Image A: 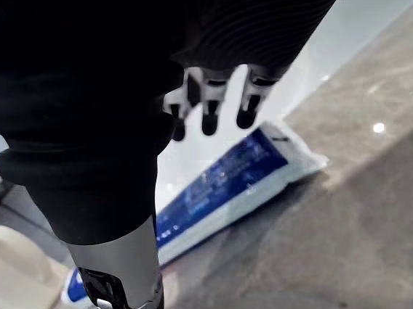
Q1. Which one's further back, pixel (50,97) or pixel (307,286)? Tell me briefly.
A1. Pixel (307,286).

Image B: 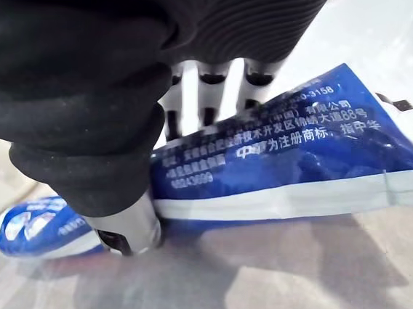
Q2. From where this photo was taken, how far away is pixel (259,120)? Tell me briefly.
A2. Somewhere near 10 cm.

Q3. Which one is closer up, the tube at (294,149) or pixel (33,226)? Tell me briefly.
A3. It's the tube at (294,149).

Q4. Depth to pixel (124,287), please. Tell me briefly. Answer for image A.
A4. Approximately 8 cm.

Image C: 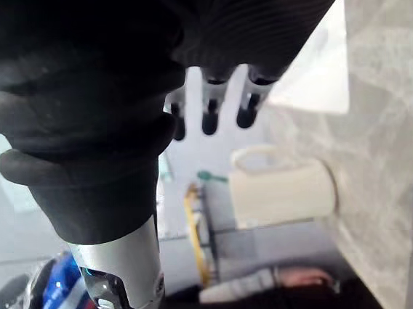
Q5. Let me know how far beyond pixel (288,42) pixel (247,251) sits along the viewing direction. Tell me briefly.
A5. About 67 cm further away.

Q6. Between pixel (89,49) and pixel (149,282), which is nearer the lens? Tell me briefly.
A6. The nearer one is pixel (89,49).

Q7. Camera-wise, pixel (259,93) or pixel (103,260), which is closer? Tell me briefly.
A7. Pixel (103,260), it seems.

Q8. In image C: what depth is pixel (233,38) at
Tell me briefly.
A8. About 6 cm from the camera.

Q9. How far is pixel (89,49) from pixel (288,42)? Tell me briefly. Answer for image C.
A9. Around 6 cm.

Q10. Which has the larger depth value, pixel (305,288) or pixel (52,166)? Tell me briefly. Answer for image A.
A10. The more distant is pixel (305,288).

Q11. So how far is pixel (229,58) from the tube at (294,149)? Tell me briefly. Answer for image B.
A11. About 4 cm apart.

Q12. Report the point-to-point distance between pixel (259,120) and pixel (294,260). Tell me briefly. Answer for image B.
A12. Around 6 cm, point to point.

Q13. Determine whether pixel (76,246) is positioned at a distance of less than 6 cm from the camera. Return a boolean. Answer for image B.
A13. False

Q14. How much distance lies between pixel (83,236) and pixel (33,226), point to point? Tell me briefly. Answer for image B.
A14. My estimate is 4 cm.

